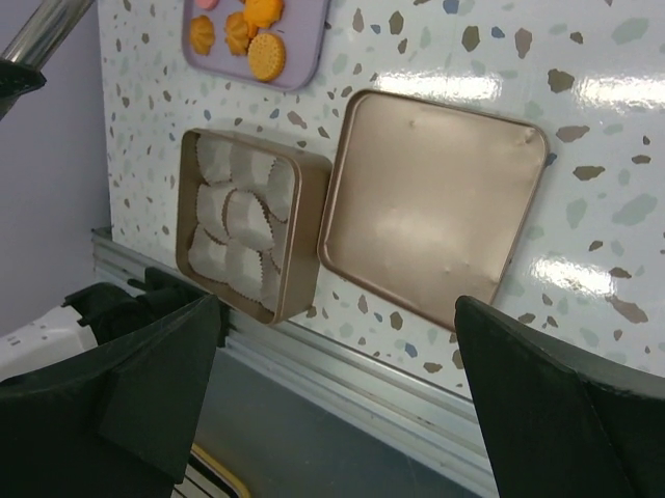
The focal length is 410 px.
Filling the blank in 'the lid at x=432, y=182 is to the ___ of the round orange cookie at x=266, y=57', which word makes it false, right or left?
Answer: Left
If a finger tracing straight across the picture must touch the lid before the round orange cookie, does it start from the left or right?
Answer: Right
